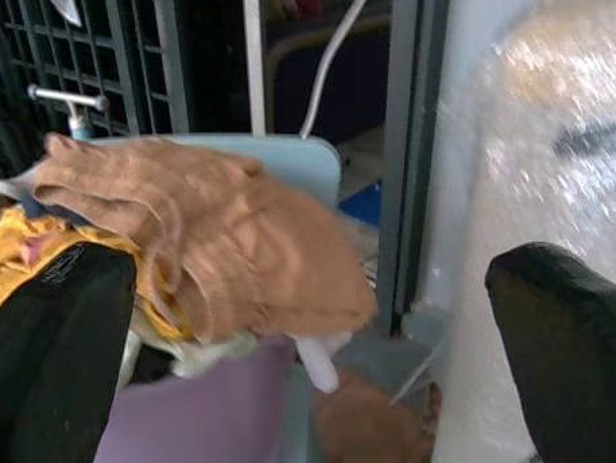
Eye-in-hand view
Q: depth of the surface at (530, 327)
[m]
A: 0.093 m, roughly.
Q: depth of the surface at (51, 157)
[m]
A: 0.436 m, roughly.
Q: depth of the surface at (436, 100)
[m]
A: 0.958 m, roughly.
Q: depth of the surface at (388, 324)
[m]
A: 1.157 m, roughly.
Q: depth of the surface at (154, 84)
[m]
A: 1.395 m, roughly.
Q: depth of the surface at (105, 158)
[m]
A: 0.427 m, roughly.
